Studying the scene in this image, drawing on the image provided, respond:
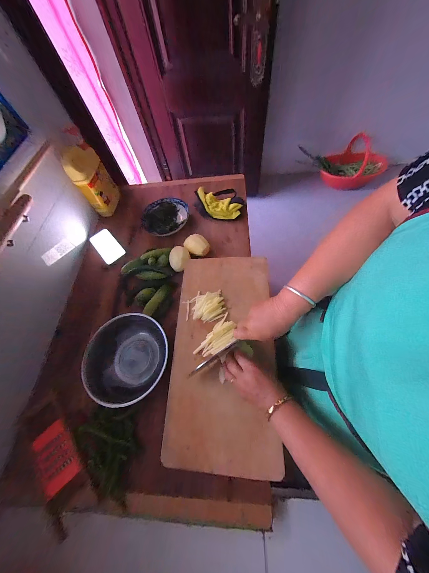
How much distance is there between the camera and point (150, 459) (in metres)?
0.42

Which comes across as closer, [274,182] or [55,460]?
[55,460]

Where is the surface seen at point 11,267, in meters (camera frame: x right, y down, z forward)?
(-0.635, -0.060, 0.603)

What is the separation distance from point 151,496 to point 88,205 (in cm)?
85.0

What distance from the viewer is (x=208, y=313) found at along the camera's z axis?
1.557 ft

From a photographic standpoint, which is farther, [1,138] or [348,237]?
[1,138]

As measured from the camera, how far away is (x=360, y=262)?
10.77 inches

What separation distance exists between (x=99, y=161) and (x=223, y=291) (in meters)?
0.68

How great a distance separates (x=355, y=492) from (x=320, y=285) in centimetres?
25.7

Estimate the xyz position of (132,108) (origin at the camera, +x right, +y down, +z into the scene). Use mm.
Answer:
(-602, -1304, 1414)

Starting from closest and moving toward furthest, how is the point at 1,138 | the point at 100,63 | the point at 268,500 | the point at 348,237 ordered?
the point at 348,237, the point at 268,500, the point at 1,138, the point at 100,63

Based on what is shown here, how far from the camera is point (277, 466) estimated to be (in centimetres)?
34.4

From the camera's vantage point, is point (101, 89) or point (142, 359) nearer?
point (142, 359)

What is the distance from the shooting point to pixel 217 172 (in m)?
1.65

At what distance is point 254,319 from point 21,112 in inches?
36.02

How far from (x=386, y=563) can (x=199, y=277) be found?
0.51m

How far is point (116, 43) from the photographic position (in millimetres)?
1065

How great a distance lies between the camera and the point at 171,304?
579mm

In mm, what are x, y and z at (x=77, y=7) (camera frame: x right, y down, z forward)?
(-739, -1503, 1037)

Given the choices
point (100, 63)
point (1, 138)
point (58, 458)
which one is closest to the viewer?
point (58, 458)

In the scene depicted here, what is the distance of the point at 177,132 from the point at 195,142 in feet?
0.45

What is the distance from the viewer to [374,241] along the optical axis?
261 millimetres

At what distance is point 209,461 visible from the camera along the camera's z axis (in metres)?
0.36
